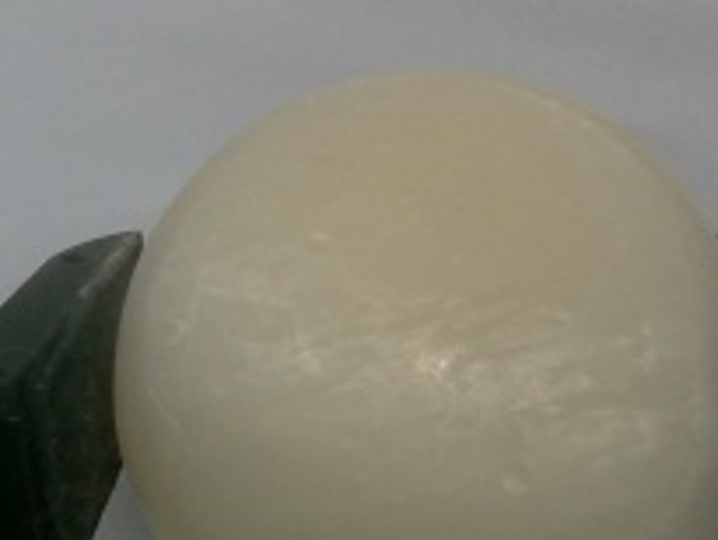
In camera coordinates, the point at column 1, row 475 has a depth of 0.07 meters.
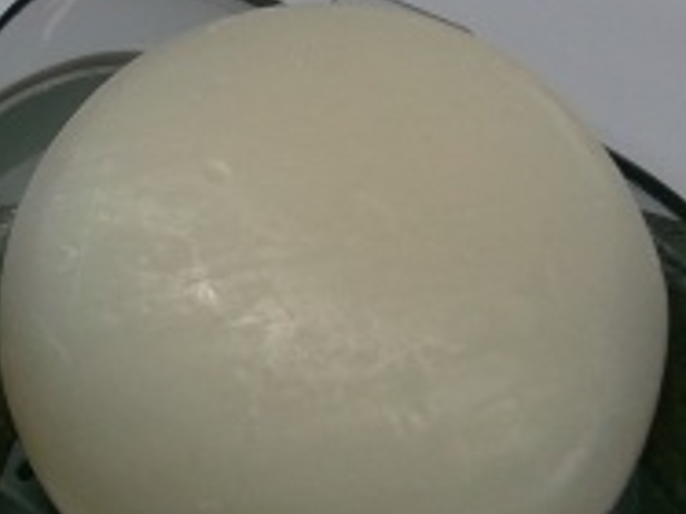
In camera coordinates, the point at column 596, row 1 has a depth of 0.19 meters.
